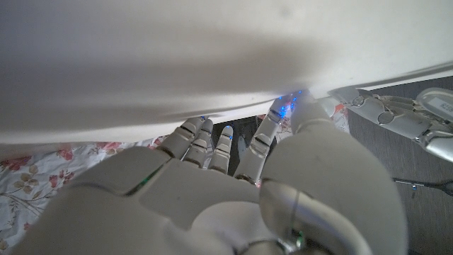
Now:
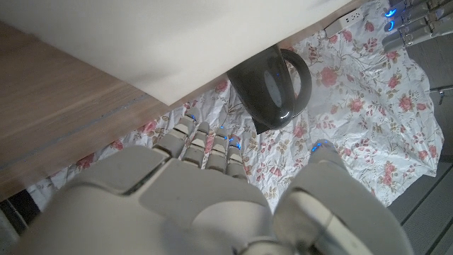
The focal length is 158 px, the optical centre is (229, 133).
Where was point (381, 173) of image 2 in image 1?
out of view
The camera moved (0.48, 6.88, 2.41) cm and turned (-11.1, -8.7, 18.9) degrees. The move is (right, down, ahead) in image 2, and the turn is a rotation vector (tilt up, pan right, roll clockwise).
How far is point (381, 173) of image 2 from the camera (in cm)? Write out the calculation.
Same point in image 1: out of view, so can't triangulate
Estimated depth ~ 75.1 cm
